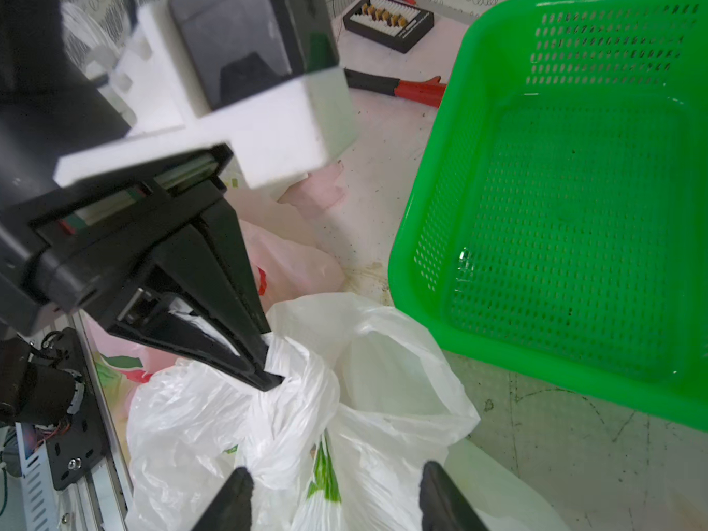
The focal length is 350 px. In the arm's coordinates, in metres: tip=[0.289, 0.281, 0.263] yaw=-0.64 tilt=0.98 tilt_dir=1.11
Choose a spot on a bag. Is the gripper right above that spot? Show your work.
Bag: at (333, 440)
Where the gripper would land: (371, 485)
Gap right in the image ≈ -0.015 m
Gap up in the image ≈ 0.016 m
Image right, in the arm's axes = (cos(yaw), sin(yaw)) = (cos(-0.64), sin(-0.64)) = (0.802, -0.597)
Image up, in the arm's axes = (-sin(yaw), cos(yaw)) = (0.597, 0.802)
Move = gap right × image right + gap up × image up = -0.015 × (0.802, -0.597) + 0.016 × (0.597, 0.802) = (-0.002, 0.022) m
Goal = tip + move = (0.289, 0.281) + (-0.002, 0.022) = (0.287, 0.303) m
Distance to move = √((-0.002)² + 0.022²) = 0.022 m
Lined up (within 0.02 m)? 0.022 ≥ 0.02, so no
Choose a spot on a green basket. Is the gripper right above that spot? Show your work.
Green basket: at (613, 252)
Where the gripper would land: (371, 485)
Gap right in the image ≈ 0.212 m
Gap up in the image ≈ 0.182 m
Image right, in the arm's axes = (cos(yaw), sin(yaw)) = (cos(-0.64), sin(-0.64)) = (0.802, -0.597)
Image up, in the arm's axes = (-sin(yaw), cos(yaw)) = (0.597, 0.802)
Move = gap right × image right + gap up × image up = 0.212 × (0.802, -0.597) + 0.182 × (0.597, 0.802) = (0.279, 0.019) m
Goal = tip + move = (0.289, 0.281) + (0.279, 0.019) = (0.568, 0.300) m
Distance to move = √(0.279² + 0.019²) = 0.280 m
Lined up (within 0.02 m)? 0.280 ≥ 0.02, so no
